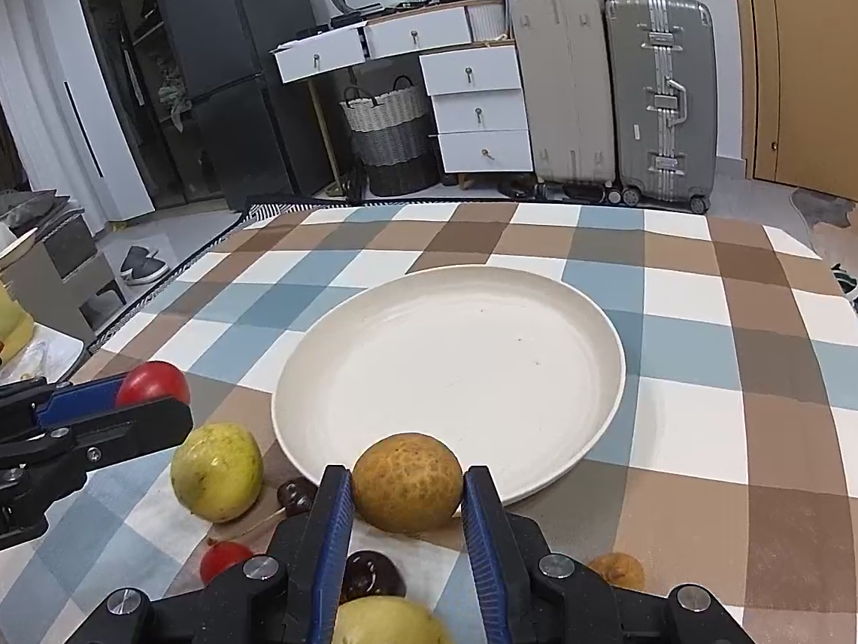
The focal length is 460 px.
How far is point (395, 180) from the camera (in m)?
1.77
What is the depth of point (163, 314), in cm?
44.7
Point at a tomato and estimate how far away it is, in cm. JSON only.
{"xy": [156, 378], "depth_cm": 15.5}
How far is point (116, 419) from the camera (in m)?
0.14
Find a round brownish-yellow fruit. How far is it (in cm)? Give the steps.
Position in the image: (406, 480)
Edges: (407, 433), (407, 533)
Span in the image = 533 − 433 = 100 px
Actual span ≈ 2.6 cm
Depth = focal length × actual span / span in the image = 460 × 2.6 / 100 = 12.0 cm
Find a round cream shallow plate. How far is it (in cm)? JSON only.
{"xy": [506, 365], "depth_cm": 27.2}
